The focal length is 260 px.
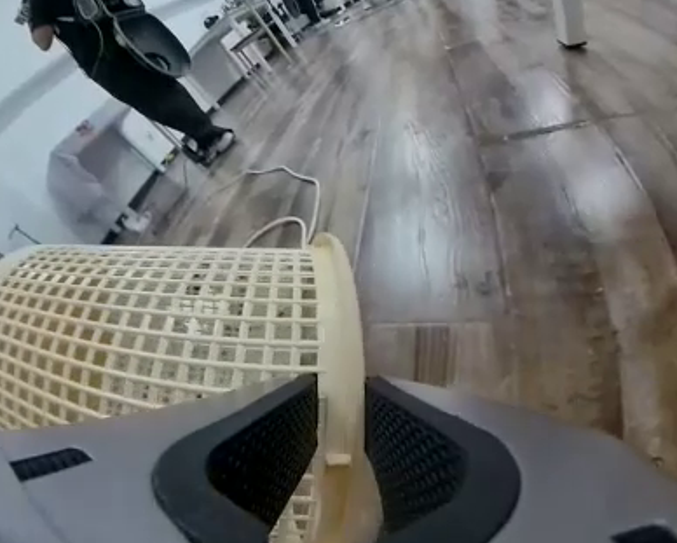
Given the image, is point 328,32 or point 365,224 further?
point 328,32

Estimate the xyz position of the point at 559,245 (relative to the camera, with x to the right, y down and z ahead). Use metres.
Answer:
(0.245, -0.025, 0.240)

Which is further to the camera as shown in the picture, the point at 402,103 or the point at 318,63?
the point at 318,63

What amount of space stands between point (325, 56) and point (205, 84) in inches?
85.16

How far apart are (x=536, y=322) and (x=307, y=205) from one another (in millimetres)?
446

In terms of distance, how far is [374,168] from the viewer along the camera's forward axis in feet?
1.57

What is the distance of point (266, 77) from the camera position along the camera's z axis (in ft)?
7.19

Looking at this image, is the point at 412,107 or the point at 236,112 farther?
the point at 236,112

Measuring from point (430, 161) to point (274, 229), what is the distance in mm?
340

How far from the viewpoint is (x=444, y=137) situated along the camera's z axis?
0.42 meters

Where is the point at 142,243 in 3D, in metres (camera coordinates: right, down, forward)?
(-1.035, -0.131, 1.190)

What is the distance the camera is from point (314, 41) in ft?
7.17

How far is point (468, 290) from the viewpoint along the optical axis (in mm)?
278

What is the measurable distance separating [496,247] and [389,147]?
313 millimetres

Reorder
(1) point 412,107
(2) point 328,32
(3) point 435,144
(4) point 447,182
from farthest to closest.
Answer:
(2) point 328,32
(1) point 412,107
(3) point 435,144
(4) point 447,182

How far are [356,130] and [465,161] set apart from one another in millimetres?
329

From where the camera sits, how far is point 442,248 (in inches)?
12.61

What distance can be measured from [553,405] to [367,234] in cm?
31.8

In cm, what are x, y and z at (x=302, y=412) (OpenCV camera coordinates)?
(-1.4, 5.5, 9.6)

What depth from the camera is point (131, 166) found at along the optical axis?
1.93m

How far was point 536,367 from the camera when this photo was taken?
20.6 centimetres

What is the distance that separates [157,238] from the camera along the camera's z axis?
1053 millimetres

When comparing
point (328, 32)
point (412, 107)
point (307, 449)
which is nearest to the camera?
point (307, 449)
